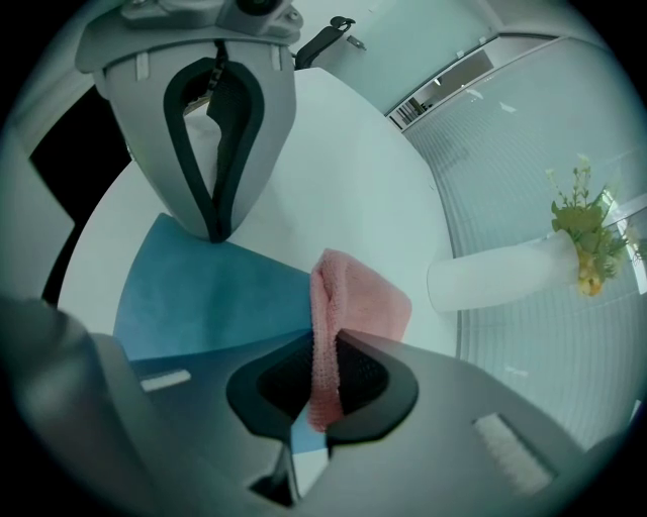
the depth at the blue notebook near column 201, row 294 in inches?

2.9 inches.

Can you tell me whether the spot at column 351, row 235 or the white desk near column 344, row 171 is closer to the camera?

The spot at column 351, row 235.

how far away is the spot at column 265, row 241 from the camera in this shot
Report lengths in inches.

4.4 inches.

Judge whether the spot at column 206, row 279 lies more than 2 inches away from the camera.

Yes.

